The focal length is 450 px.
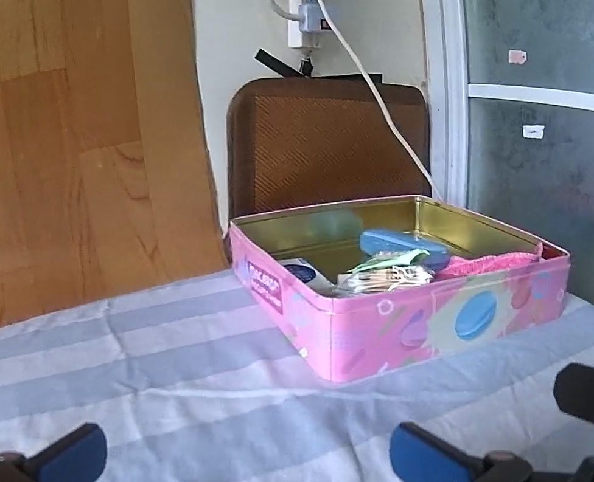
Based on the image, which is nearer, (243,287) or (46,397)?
(46,397)

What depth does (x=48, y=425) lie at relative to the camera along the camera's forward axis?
0.291 meters

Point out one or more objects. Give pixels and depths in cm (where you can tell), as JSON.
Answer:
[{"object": "tissue pack", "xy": [302, 273]}, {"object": "white cable", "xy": [372, 87]}, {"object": "pink tin", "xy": [457, 324], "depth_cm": 37.4}, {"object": "pink towel", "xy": [487, 265]}, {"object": "blue striped sheet", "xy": [153, 367], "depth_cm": 37.4}, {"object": "blue case", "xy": [402, 243]}]

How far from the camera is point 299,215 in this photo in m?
0.633

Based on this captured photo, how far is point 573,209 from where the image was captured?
568mm

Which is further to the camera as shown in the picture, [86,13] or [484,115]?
[484,115]

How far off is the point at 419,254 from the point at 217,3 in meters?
0.450

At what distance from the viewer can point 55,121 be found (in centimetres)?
52.2

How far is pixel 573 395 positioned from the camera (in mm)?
131

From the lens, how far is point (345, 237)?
2.188 feet

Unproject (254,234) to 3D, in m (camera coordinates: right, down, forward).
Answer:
(-0.057, -0.008, 0.613)

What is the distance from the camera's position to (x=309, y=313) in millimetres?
354

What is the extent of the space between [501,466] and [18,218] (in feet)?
2.018

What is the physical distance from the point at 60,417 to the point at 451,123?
0.724 m

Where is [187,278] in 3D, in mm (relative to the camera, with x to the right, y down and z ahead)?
(-160, 53, 652)

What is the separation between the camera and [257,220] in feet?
2.001

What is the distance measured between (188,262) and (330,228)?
21.1cm

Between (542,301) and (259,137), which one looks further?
(259,137)
